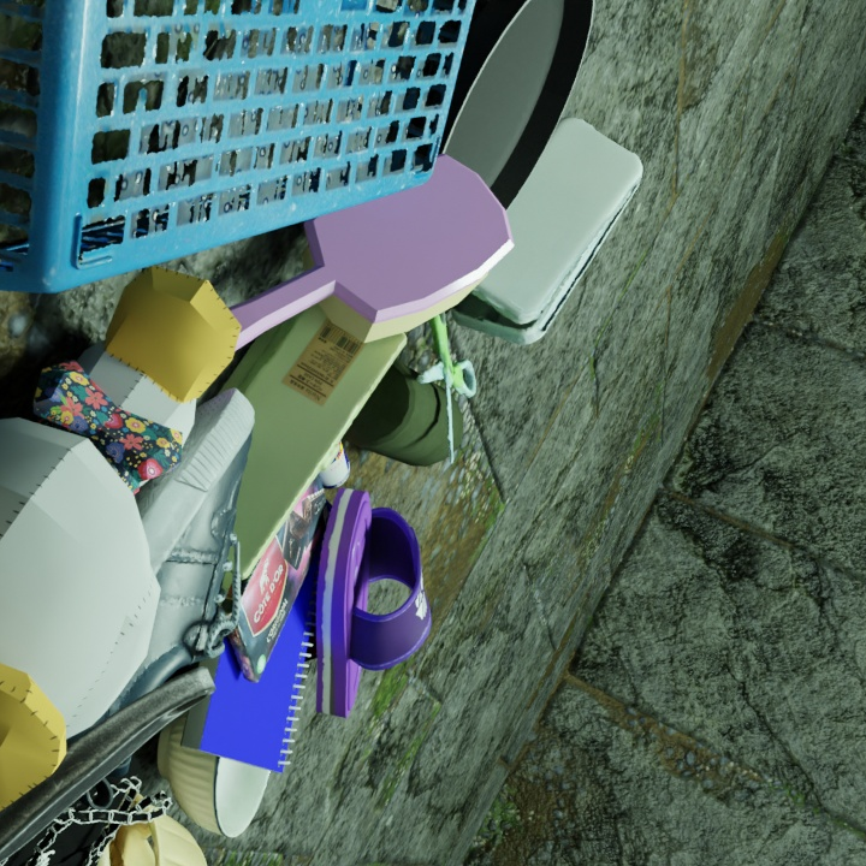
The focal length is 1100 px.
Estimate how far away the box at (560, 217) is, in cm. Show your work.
Edge pixels: (607, 136), (489, 335)
Actual size parallel to the image plane ≈ 20.2 cm
Size in pixels = √((607 − 489)² + (335 − 136)²) = 231 px
Distance from the camera = focal length × actual size / size in pixels = 1100 × 20.2 / 231 = 96.2 cm
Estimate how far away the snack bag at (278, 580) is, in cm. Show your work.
Edge pixels: (320, 480), (238, 664)
Actual size parallel to the image plane ≈ 13.8 cm
Size in pixels = √((320 − 238)² + (664 − 480)²) = 201 px
Distance from the camera = focal length × actual size / size in pixels = 1100 × 13.8 / 201 = 75.5 cm
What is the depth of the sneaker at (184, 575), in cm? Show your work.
Edge pixels: (237, 393), (105, 717)
Actual size parallel to the image plane ≈ 19.0 cm
Size in pixels = √((237 − 105)² + (717 − 393)²) = 350 px
Distance from the camera = focal length × actual size / size in pixels = 1100 × 19.0 / 350 = 59.7 cm
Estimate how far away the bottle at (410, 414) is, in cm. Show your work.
Edge pixels: (367, 401), (459, 446)
Actual size parallel to the image plane ≈ 8.4 cm
Size in pixels = √((459 − 367)² + (446 − 401)²) = 102 px
Distance from the camera = focal length × actual size / size in pixels = 1100 × 8.4 / 102 = 90.6 cm
